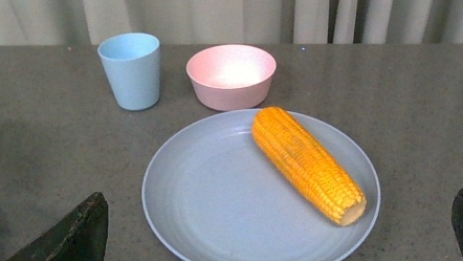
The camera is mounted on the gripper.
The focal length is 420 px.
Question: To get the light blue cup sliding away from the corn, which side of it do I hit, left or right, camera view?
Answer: Right

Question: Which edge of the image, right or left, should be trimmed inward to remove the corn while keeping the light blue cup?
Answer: Right

